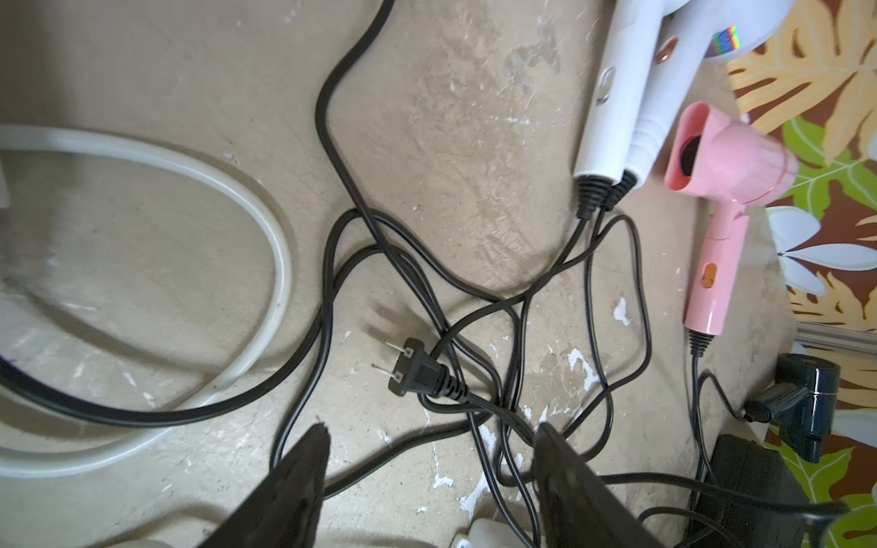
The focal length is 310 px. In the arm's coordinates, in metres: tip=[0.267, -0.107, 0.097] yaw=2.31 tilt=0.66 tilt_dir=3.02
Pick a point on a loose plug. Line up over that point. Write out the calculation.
Loose plug: pixel (417, 375)
Where the gripper would land: (355, 358)
Offset right in the image ≈ 0.024 m
Offset up in the image ≈ -0.005 m
Image right, in the arm's axes = (cos(yaw), sin(yaw)) = (cos(2.31), sin(2.31)) = (-0.674, 0.739)
Image up, in the arm's axes = (-sin(yaw), cos(yaw)) = (-0.739, -0.674)
Move = offset right × image right + offset up × image up = 0.024 × (-0.674, 0.739) + (-0.005) × (-0.739, -0.674) = (-0.012, 0.021) m
Target = tip + move = (0.267, -0.107) + (-0.012, 0.021) = (0.255, -0.086) m
Length of the move = √((-0.012)² + 0.021²) = 0.024 m
Lined up to begin with (within 0.02 m)? 0.024 ≥ 0.02, so no
